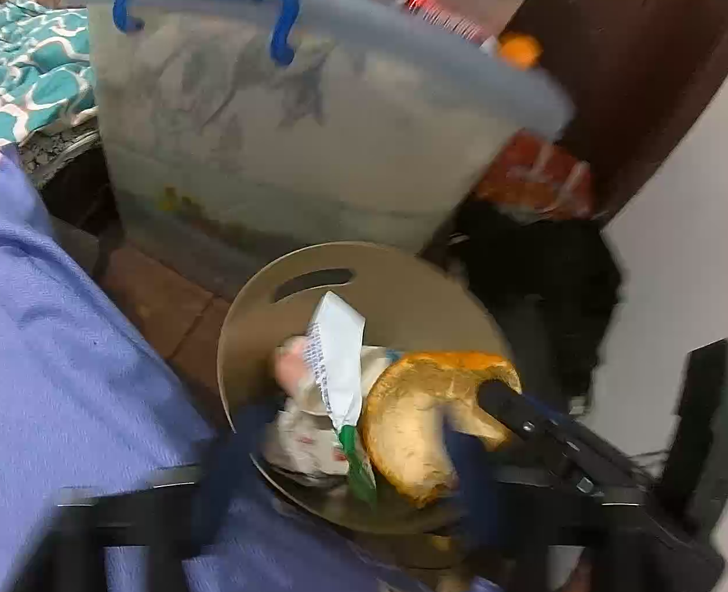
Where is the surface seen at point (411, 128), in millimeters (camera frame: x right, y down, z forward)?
(31, -109, 212)

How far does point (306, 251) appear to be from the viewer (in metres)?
0.265

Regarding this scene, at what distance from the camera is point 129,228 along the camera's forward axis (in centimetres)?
41.7

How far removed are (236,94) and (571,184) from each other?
0.906 metres

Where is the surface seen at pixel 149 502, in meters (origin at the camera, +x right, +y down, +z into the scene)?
(-0.048, 0.046, 0.059)

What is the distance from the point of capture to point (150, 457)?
12.9cm

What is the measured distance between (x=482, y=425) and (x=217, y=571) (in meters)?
0.152

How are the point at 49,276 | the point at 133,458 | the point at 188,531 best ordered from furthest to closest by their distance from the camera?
the point at 49,276 → the point at 133,458 → the point at 188,531

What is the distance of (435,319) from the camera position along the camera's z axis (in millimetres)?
304

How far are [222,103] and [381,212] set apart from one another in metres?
0.154

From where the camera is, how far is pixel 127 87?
9.35 inches

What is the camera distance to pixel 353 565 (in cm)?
13.8

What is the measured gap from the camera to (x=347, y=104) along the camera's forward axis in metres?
0.208

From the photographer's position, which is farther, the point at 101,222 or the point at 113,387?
the point at 101,222

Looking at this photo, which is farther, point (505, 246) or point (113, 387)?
point (505, 246)

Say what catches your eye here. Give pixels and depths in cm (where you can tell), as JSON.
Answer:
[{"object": "purple bedsheet", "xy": [10, 339]}, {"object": "translucent plastic storage tub", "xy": [299, 124], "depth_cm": 22.9}, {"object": "round beige trash bin", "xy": [387, 274], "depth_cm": 30.2}]

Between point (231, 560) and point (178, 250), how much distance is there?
1.234ft

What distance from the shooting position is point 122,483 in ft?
0.384
